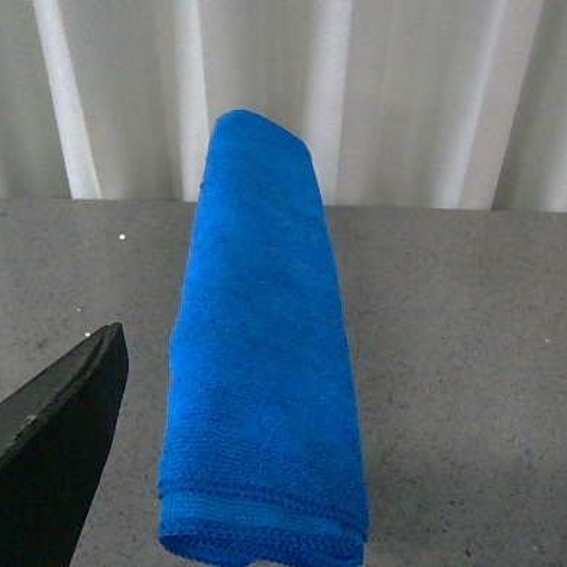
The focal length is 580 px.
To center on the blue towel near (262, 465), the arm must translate left.
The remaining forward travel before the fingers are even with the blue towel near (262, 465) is 8.7 centimeters.
